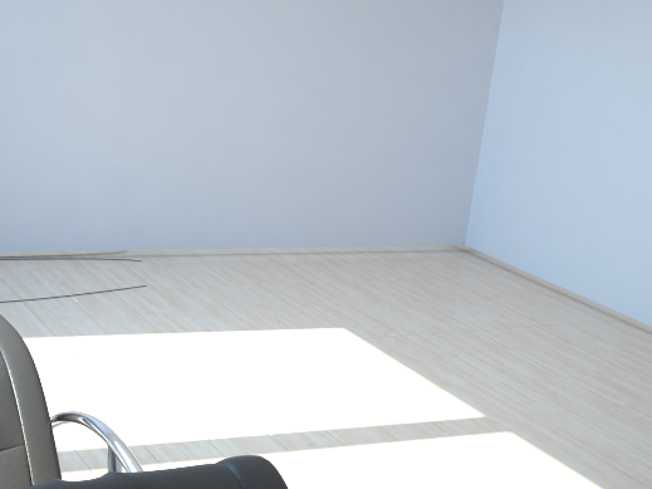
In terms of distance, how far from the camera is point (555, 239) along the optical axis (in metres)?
7.19

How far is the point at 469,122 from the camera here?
774 cm

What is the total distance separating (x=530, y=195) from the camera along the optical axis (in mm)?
7402

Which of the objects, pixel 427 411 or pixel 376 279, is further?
pixel 376 279

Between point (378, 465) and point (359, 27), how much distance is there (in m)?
3.64

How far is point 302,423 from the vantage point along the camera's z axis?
4.53m

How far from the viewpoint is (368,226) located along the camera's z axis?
754 centimetres

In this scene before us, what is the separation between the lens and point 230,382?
4879 mm

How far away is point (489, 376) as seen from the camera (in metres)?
5.38

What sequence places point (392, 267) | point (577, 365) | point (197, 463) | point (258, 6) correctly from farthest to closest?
point (392, 267), point (258, 6), point (577, 365), point (197, 463)

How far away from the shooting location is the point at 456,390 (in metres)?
5.13

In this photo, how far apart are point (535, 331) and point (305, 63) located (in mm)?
2201

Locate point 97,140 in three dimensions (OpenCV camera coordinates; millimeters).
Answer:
(-1293, -589, 6427)

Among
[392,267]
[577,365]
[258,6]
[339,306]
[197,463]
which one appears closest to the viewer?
[197,463]

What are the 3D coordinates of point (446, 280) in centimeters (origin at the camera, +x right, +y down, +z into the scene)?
(77, 23, 710)

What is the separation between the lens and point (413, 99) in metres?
7.45

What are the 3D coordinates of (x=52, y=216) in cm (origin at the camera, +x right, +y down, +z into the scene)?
(-155, -15, 641)

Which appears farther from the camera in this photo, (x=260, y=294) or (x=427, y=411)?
(x=260, y=294)

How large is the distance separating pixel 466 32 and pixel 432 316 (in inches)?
88.6

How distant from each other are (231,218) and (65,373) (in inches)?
94.9

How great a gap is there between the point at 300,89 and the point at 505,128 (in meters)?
1.53

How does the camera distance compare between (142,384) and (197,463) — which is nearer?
(197,463)

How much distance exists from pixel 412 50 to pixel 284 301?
211cm
